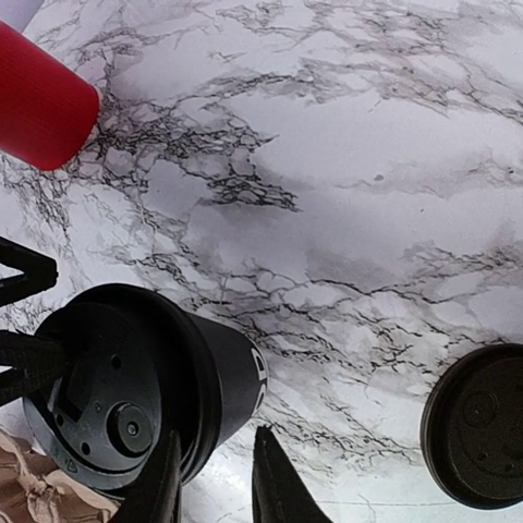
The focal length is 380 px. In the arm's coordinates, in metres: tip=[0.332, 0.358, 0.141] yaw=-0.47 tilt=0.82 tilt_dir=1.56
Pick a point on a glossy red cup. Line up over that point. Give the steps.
Glossy red cup: pixel (4, 93)
Spot straight below the gripper: (310, 395)
Error right in the picture ~ -0.198 m
Error up in the picture ~ 0.225 m
Picture right, in the arm's axes = (cos(yaw), sin(yaw)) = (cos(-0.47), sin(-0.47)) = (0.892, -0.453)
Picture up, in the arm's axes = (-sin(yaw), cos(yaw)) = (0.453, 0.892)
Move = error right * picture right + error up * picture up = -0.198 * (0.892, -0.453) + 0.225 * (0.453, 0.892) = (-0.075, 0.290) m
Goal = tip + move = (0.332, 0.358) + (-0.075, 0.290) = (0.257, 0.648) m
Distance to move = sqrt((-0.075)**2 + 0.290**2) = 0.300 m
Lined up before the move (within 0.02 m)? 0.300 >= 0.02, so no
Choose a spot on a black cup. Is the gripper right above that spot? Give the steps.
Black cup: pixel (157, 367)
Spot straight below the gripper: (310, 395)
Error right in the picture ~ -0.025 m
Error up in the picture ~ 0.022 m
Picture right, in the arm's axes = (cos(yaw), sin(yaw)) = (cos(-0.47), sin(-0.47)) = (0.892, -0.453)
Picture up, in the arm's axes = (-sin(yaw), cos(yaw)) = (0.453, 0.892)
Move = error right * picture right + error up * picture up = -0.025 * (0.892, -0.453) + 0.022 * (0.453, 0.892) = (-0.012, 0.031) m
Goal = tip + move = (0.332, 0.358) + (-0.012, 0.031) = (0.320, 0.389) m
Distance to move = sqrt((-0.012)**2 + 0.031**2) = 0.033 m
Lined up (within 0.02 m)? 0.033 >= 0.02, so no
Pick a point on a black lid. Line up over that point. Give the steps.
Black lid: pixel (496, 418)
Spot straight below the gripper: (310, 395)
Error right in the picture ~ 0.102 m
Error up in the picture ~ -0.017 m
Picture right, in the arm's axes = (cos(yaw), sin(yaw)) = (cos(-0.47), sin(-0.47)) = (0.892, -0.453)
Picture up, in the arm's axes = (-sin(yaw), cos(yaw)) = (0.453, 0.892)
Move = error right * picture right + error up * picture up = 0.102 * (0.892, -0.453) + (-0.017) * (0.453, 0.892) = (0.083, -0.061) m
Goal = tip + move = (0.332, 0.358) + (0.083, -0.061) = (0.415, 0.297) m
Distance to move = sqrt(0.083**2 + (-0.061)**2) = 0.103 m
Lined up before the move (within 0.02 m)? 0.103 >= 0.02, so no
